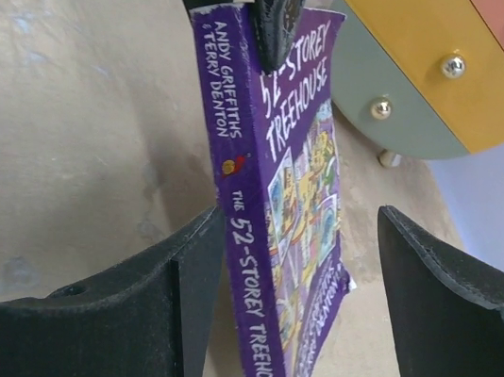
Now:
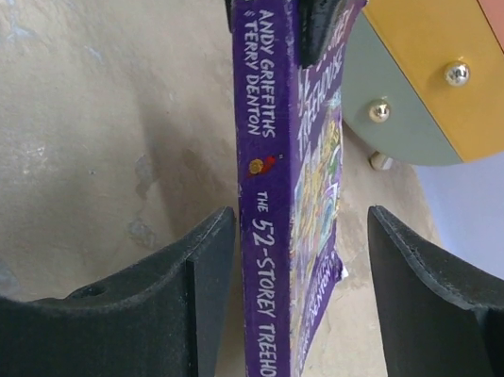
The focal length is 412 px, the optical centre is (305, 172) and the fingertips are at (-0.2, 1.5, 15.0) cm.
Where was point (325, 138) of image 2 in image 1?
[314, 147]
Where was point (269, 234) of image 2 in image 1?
[248, 232]
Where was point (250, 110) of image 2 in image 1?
[217, 114]
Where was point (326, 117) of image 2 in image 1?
[312, 127]
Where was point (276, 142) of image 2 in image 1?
[243, 142]
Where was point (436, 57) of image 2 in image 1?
[431, 51]
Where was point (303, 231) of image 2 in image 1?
[290, 233]
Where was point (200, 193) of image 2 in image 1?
[205, 194]
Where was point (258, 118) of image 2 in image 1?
[225, 121]
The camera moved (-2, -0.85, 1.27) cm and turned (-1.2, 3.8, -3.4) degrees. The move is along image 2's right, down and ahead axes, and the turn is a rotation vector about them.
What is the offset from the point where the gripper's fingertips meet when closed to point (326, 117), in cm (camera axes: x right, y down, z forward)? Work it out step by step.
Match in image 1: (312, 127)
Lens distortion: small
Corrected for the turn = (312, 127) rotated by (1.2, -3.8, 3.4) degrees = (288, 118)
Parallax in x = 288 - 326 = -38 px
Pixels from centre = 288 - 305 = -17 px
Depth = (focal length * move right - pixels from centre * move ahead) / parallax = (412 * (-2) - (-17) * 1.27) / (-38) = (-824 - (-21.59)) / (-38) = -802.41 / (-38) = 21.1 cm
Right of the camera = (x - centre x) * depth / focal length = (326 - 305) * 21.1 / 412 = 1.1 cm
Down from the camera = (y - centre y) * depth / focal length = (117 - 172) * 21.1 / 412 = -2.8 cm
From the fingertips = (right, down, depth) - fingertips = (1.1, -2.8, 21.1) - (-0.2, 1.5, 15.0) = (1.3, -4.3, 6.1) cm
Between the fingers? no
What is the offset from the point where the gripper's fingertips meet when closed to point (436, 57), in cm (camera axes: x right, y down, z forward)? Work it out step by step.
Match in image 1: (431, 51)
Lens distortion: small
Corrected for the turn = (431, 51) rotated by (1.2, -3.8, 3.4) degrees = (409, 51)
Parallax in x = 409 - 436 = -27 px
Pixels from centre = 409 - 305 = 104 px
Depth = (focal length * move right - pixels from centre * move ahead) / parallax = (412 * (-2) - 104 * 1.27) / (-27) = (-824 - 132.08) / (-27) = -956.08 / (-27) = 35.4 cm
Right of the camera ≈ 11.4 cm
Down from the camera ≈ -10.0 cm
From the fingertips = (right, down, depth) - fingertips = (11.4, -10.0, 35.4) - (-0.2, 1.5, 15.0) = (11.6, -11.5, 20.4) cm
Between the fingers? no
